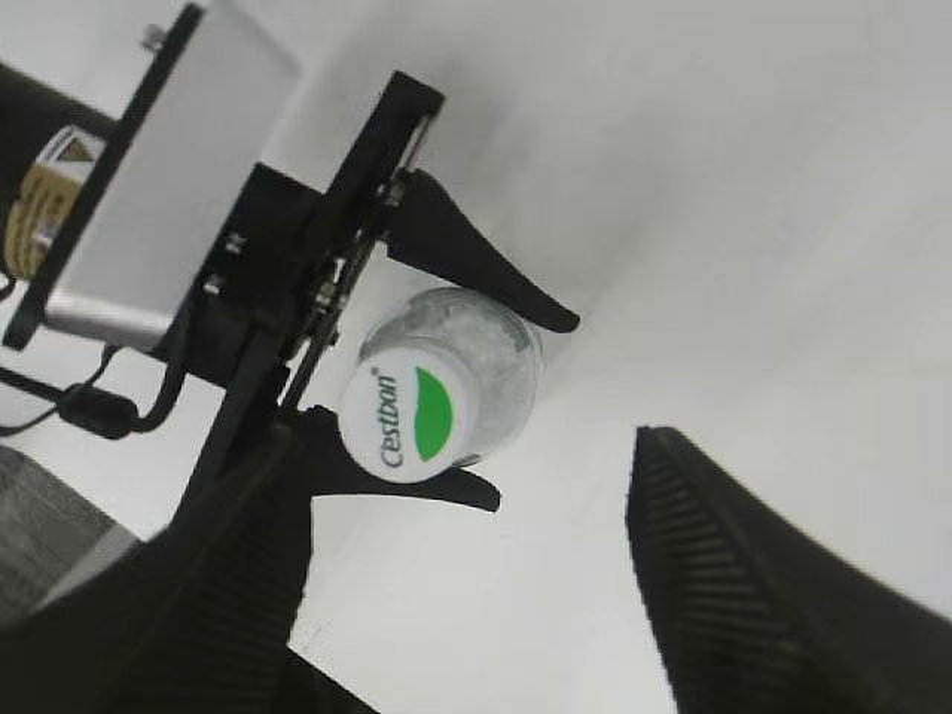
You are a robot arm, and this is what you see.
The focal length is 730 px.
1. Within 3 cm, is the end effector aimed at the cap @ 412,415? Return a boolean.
true
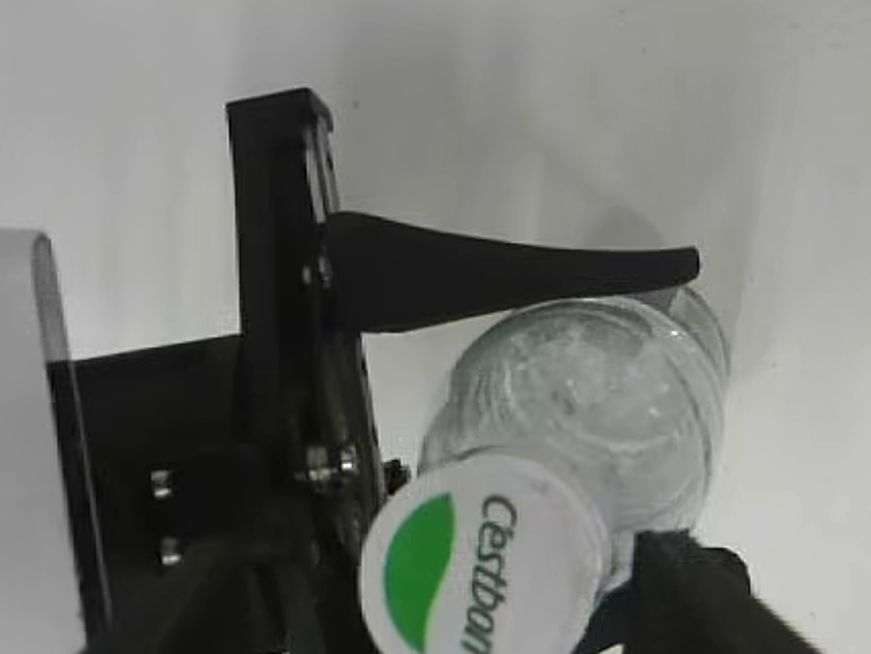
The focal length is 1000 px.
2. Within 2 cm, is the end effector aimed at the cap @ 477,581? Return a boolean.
true
